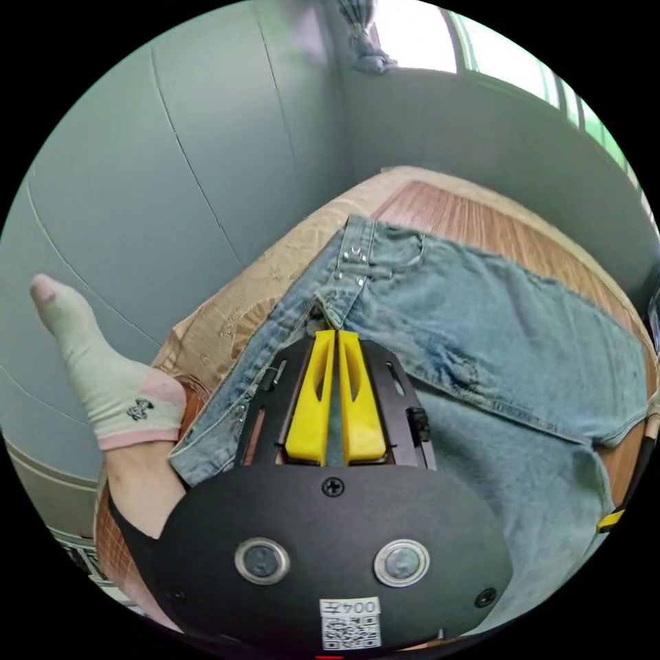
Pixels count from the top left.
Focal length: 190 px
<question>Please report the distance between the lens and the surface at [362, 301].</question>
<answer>0.216 meters</answer>
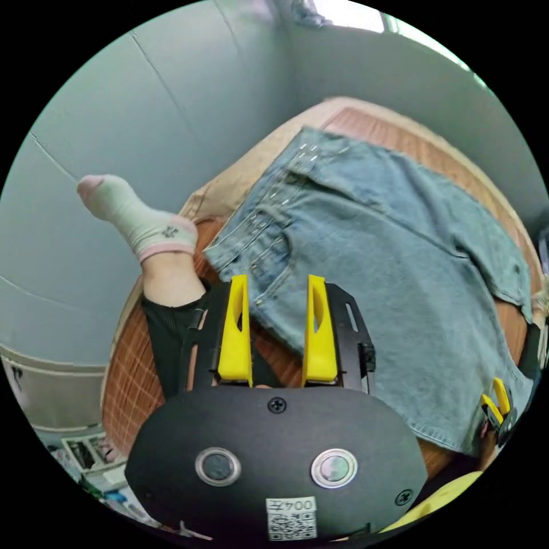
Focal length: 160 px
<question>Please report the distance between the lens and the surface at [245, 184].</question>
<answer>0.301 meters</answer>
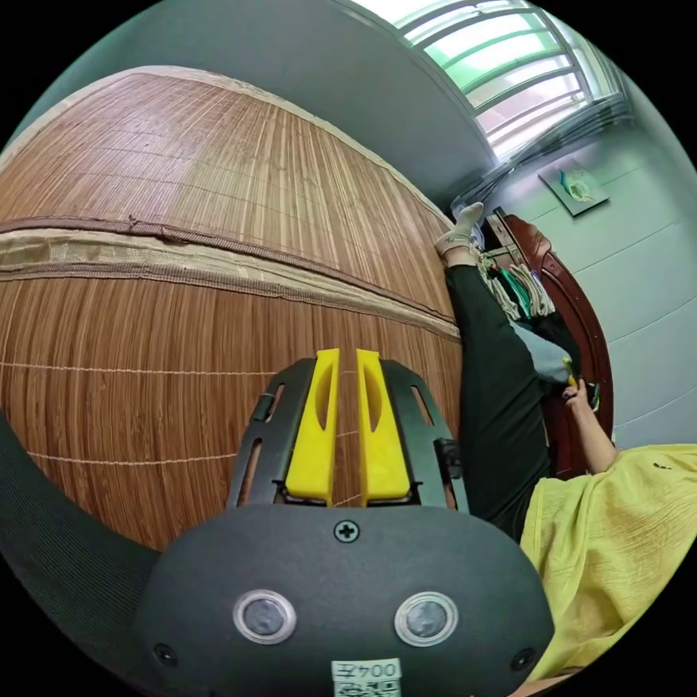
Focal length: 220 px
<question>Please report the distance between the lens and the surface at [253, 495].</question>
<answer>0.056 meters</answer>
